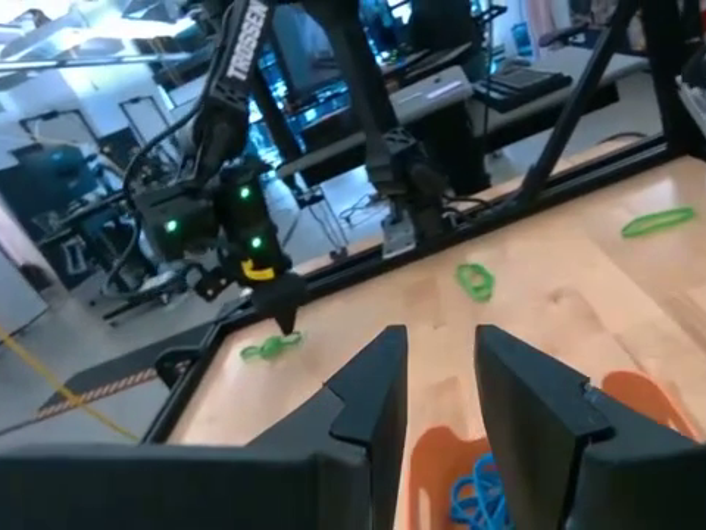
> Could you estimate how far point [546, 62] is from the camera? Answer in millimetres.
approximately 1143mm
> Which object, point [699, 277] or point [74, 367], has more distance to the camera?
point [74, 367]
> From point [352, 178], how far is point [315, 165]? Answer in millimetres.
approximately 86mm
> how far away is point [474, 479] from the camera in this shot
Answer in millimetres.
approximately 284mm
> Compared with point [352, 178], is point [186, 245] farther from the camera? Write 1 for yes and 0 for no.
0
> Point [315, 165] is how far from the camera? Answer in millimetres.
approximately 1070mm
